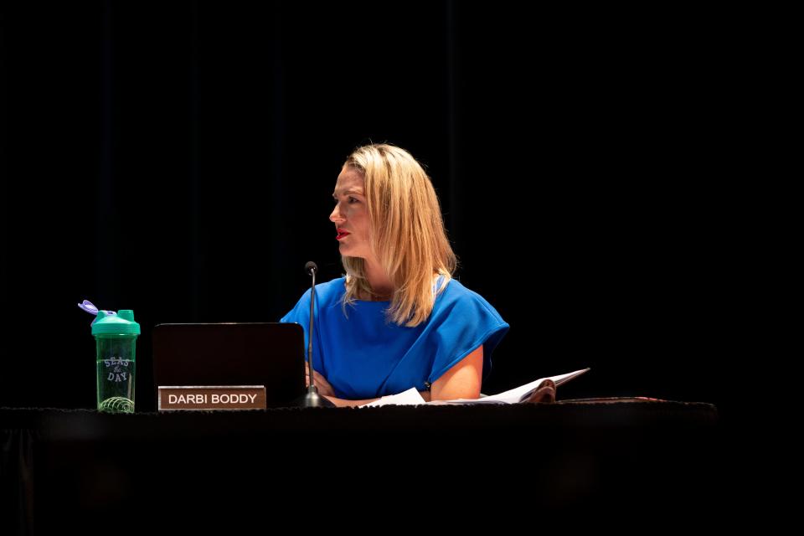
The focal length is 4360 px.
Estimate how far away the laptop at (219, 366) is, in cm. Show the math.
Opposite edges: (152, 365), (305, 363)
Physical size parallel to the image plane ≈ 33.9 cm
Size in the image = sqrt((305 - 152)^2 + (365 - 363)^2) = 153 px
Distance from the camera = focal length * physical size / size in the image = 4360 * 33.9 / 153 = 966.0 cm
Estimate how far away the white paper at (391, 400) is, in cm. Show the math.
Opposite edges: (363, 405), (426, 402)
Physical size parallel to the image plane ≈ 14.3 cm
Size in the image = sqrt((426 - 363)^2 + (405 - 402)^2) = 63 px
Distance from the camera = focal length * physical size / size in the image = 4360 * 14.3 / 63 = 989.7 cm
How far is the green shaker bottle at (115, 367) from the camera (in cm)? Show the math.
Opposite edges: (115, 311), (115, 412)
Physical size parallel to the image plane ≈ 22.5 cm
Size in the image = 412 - 311 = 101 px
Distance from the camera = focal length * physical size / size in the image = 4360 * 22.5 / 101 = 971.3 cm
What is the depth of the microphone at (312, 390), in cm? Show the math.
Opposite edges: (305, 264), (323, 407)
Physical size parallel to the image plane ≈ 31.9 cm
Size in the image = sqrt((323 - 305)^2 + (407 - 264)^2) = 144 px
Distance from the camera = focal length * physical size / size in the image = 4360 * 31.9 / 144 = 965.9 cm
